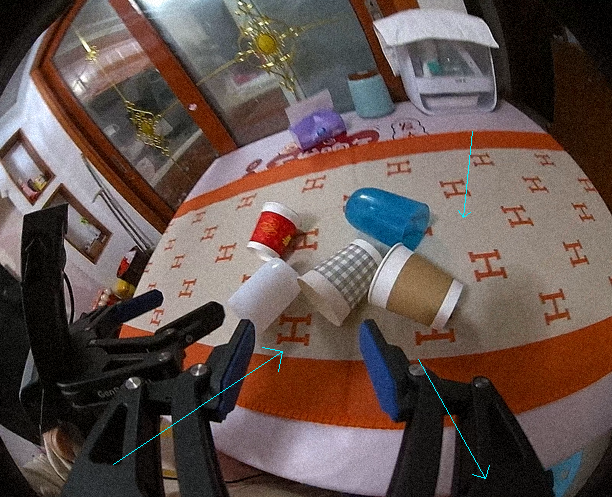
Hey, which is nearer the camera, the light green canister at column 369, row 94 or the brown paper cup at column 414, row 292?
The brown paper cup.
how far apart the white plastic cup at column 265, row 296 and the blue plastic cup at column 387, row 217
~17.5 cm.
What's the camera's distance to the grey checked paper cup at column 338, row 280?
~23.4 cm.
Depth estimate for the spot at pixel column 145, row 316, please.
~45.0 cm.
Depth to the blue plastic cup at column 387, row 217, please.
~26.5 cm.
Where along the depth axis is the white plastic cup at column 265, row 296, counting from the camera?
~28.1 cm.
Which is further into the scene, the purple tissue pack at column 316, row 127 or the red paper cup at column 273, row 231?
The purple tissue pack.
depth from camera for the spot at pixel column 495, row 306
~19.8 cm.
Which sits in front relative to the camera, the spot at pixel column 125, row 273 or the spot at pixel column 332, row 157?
The spot at pixel column 332, row 157.
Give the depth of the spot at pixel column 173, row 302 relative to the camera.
~42.8 cm.
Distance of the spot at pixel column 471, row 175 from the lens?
~30.6 cm.
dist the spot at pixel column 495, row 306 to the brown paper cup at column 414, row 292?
~11.5 cm.
